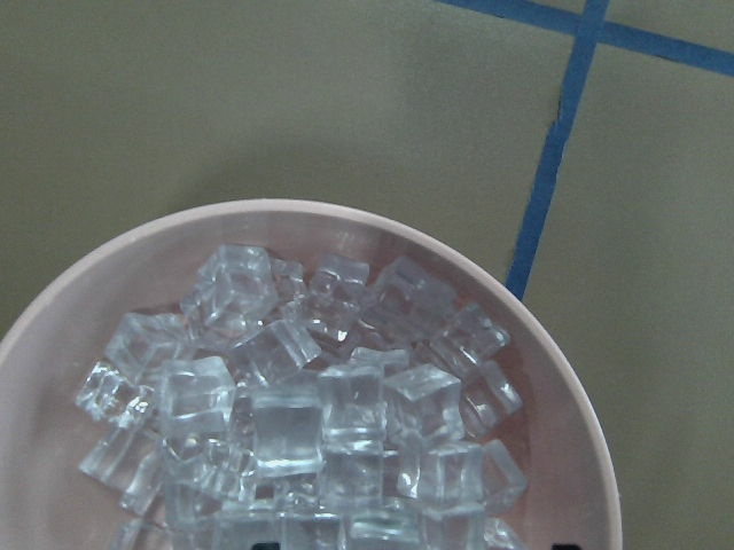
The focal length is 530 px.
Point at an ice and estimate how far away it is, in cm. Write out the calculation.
Position in the image: (421, 394)
Edges: (421, 366), (426, 443)
Size in the image = √((426 - 421)² + (443 - 366)²) = 77 px
Physical size ≈ 2.8 cm
Depth = focal length × physical size / size in the image = 530 × 2.8 / 77 = 19.3 cm
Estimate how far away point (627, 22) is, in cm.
24.3
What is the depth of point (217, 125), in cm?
25.5
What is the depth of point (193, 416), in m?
0.20
